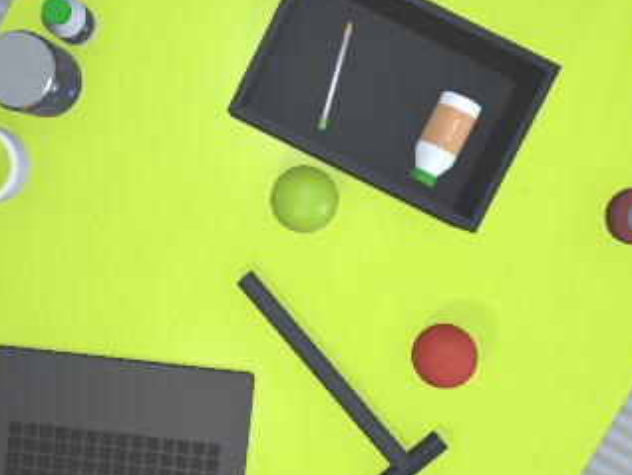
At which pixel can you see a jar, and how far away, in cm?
[28,74], 88.6 cm

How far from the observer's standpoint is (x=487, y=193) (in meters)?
0.932

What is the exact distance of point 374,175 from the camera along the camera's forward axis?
3.031 feet

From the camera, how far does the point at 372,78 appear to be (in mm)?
1032

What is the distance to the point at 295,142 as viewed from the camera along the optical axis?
0.917 m

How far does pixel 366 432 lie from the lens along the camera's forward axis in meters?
1.044

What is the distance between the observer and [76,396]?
3.393ft

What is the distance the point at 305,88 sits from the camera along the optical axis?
3.375 ft

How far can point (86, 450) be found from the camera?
3.409ft
